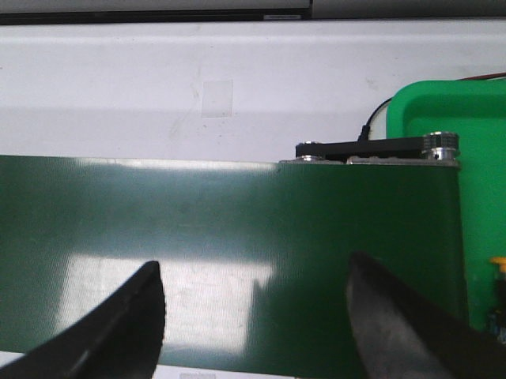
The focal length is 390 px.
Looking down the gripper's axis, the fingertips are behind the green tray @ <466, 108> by 23.7cm.
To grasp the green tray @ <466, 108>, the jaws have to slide right.
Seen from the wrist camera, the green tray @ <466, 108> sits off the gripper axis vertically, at 1.1cm up.
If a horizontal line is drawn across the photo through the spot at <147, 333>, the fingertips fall above it.
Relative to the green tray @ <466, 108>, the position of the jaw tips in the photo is lower.
